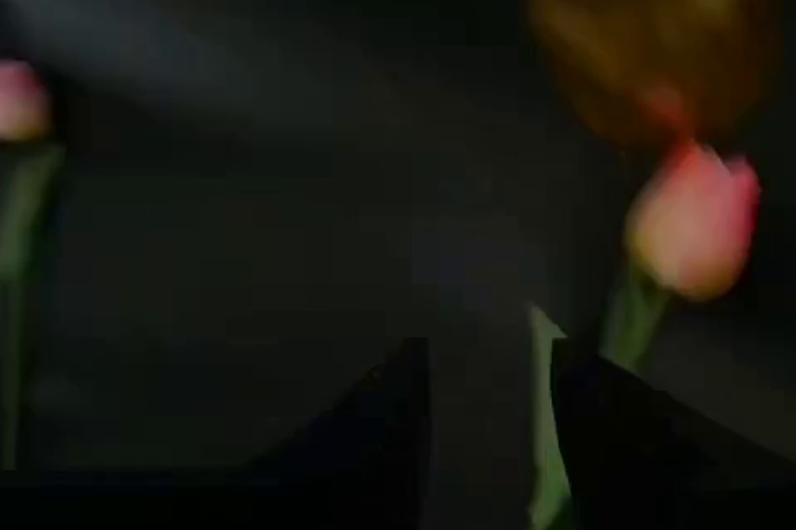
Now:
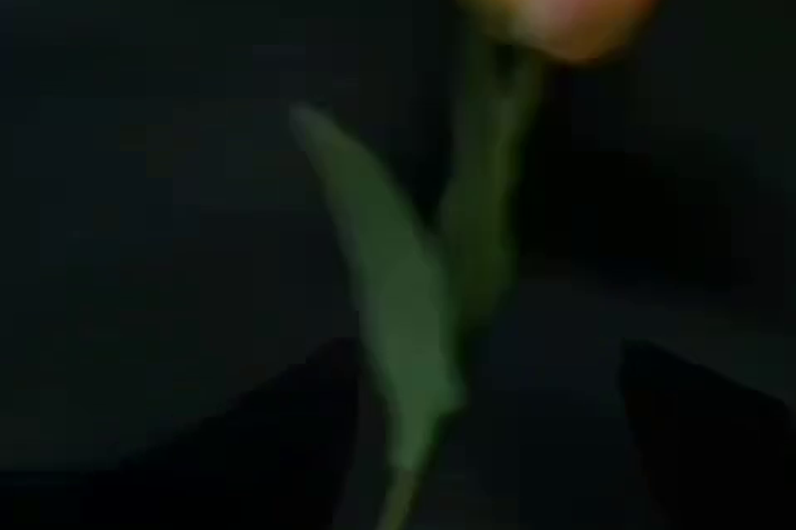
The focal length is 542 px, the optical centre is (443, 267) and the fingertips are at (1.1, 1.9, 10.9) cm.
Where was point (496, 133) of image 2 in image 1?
[637, 326]
